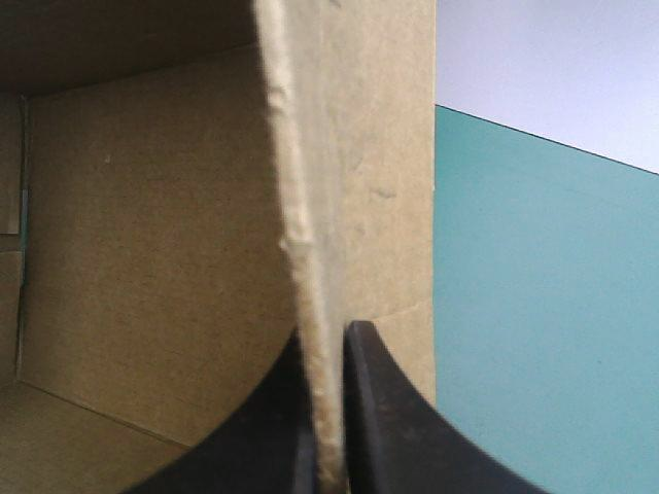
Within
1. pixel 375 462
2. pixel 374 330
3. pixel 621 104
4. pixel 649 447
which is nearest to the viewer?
pixel 375 462

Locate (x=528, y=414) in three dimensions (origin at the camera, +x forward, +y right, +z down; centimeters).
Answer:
(43.3, 16.9, 16.2)

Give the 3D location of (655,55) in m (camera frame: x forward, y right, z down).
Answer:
(0.609, 0.388, -0.200)

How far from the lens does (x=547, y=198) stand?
0.531m

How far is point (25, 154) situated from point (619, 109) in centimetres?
58.1

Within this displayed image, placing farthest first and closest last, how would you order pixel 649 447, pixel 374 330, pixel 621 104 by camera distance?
pixel 621 104
pixel 649 447
pixel 374 330

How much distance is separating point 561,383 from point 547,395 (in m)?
0.017

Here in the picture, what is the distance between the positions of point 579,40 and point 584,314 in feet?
1.184

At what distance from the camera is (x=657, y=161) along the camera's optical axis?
53.5cm

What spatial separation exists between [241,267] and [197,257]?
0.074ft

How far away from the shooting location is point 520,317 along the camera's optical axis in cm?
47.5

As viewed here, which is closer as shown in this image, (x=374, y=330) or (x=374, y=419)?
(x=374, y=419)

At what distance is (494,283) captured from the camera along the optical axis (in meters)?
0.494

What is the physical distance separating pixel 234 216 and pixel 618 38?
2.048 feet

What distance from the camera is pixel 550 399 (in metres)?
0.436

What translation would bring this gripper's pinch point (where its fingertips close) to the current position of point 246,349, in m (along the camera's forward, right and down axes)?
(0.074, -0.033, 0.016)

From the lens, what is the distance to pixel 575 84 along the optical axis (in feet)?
1.973

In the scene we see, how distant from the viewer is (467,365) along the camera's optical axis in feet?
1.508

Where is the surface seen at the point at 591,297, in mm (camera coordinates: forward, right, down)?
(472, 242, 69)

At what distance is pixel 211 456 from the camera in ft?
0.219

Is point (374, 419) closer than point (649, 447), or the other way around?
point (374, 419)

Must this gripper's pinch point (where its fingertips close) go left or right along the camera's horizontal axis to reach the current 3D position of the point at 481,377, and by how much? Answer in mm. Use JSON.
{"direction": "right", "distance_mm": 134}

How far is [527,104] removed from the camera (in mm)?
598

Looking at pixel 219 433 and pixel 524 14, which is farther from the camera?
pixel 524 14

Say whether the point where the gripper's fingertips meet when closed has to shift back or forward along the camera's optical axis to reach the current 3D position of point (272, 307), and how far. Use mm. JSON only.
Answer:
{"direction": "forward", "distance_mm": 68}

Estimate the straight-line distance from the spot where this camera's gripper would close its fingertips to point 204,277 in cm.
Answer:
9.8
